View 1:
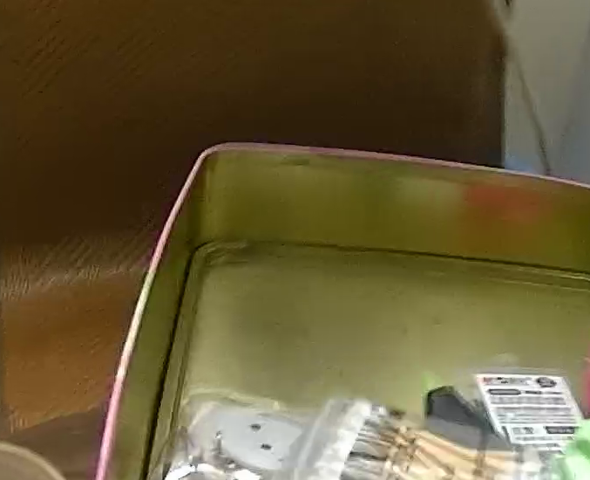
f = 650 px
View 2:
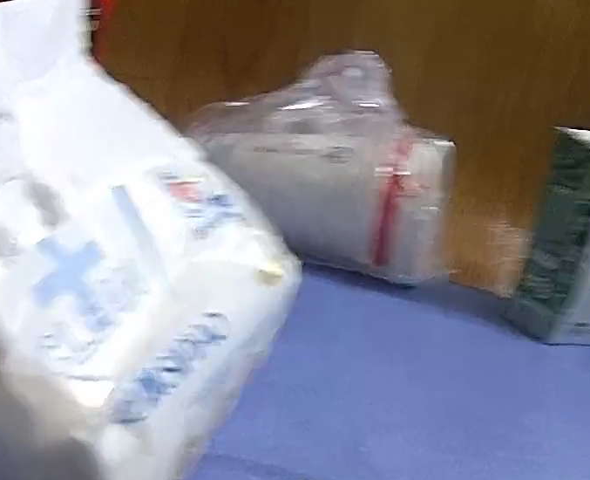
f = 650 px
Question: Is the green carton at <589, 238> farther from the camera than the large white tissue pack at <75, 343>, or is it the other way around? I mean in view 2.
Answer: The green carton.

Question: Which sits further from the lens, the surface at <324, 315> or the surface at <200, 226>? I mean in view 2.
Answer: The surface at <324, 315>.

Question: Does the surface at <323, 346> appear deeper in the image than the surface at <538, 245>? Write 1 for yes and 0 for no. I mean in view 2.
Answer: 0

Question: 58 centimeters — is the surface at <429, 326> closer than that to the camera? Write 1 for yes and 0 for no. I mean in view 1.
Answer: 1

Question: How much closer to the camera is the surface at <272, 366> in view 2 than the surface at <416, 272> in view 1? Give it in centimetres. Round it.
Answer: 11 centimeters.

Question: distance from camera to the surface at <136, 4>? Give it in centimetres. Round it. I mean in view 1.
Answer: 31 centimeters.

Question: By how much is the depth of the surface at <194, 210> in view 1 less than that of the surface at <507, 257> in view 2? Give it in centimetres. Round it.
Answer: 10 centimeters.

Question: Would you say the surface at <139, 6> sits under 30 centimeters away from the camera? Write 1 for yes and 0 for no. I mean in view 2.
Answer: 0

